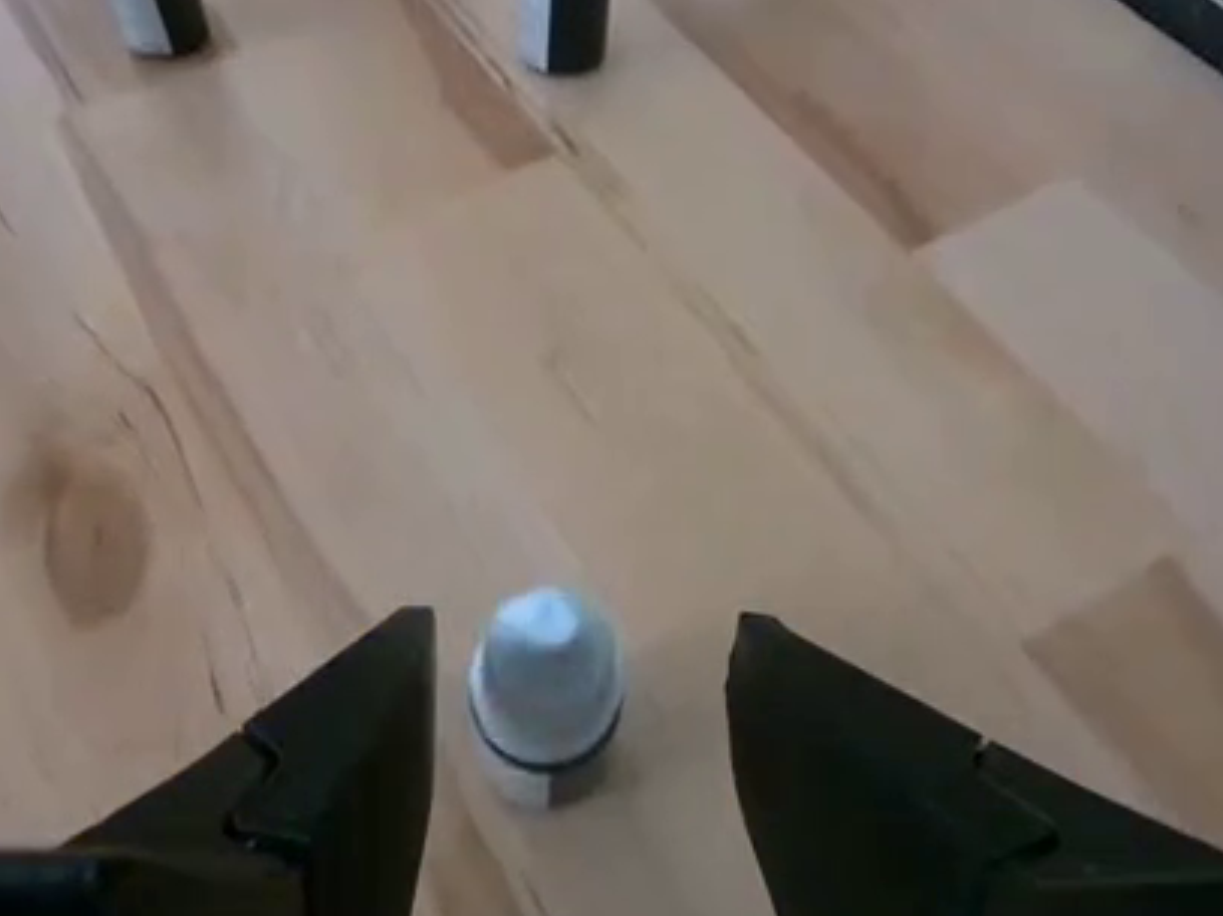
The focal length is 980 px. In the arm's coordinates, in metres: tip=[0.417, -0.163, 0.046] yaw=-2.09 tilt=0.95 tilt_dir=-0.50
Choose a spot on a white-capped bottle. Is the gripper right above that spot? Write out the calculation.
White-capped bottle: pixel (543, 694)
Where the gripper would land: (601, 665)
Error right in the picture ≈ -0.007 m
Error up in the picture ≈ -0.004 m
Picture right, in the arm's axes = (cos(yaw), sin(yaw)) = (cos(-2.09), sin(-2.09)) = (-0.496, -0.868)
Picture up, in the arm's axes = (-sin(yaw), cos(yaw)) = (0.868, -0.496)
Move = error right · picture right + error up · picture up = -0.007 · (-0.496, -0.868) + (-0.004) · (0.868, -0.496) = (0.000, 0.008) m
New position = tip + move = (0.417, -0.163) + (0.000, 0.008) = (0.417, -0.155) m
Length of the move = √(0.000² + 0.008²) = 0.008 m
Lined up (within 0.02 m)? 0.008 < 0.02, so yes
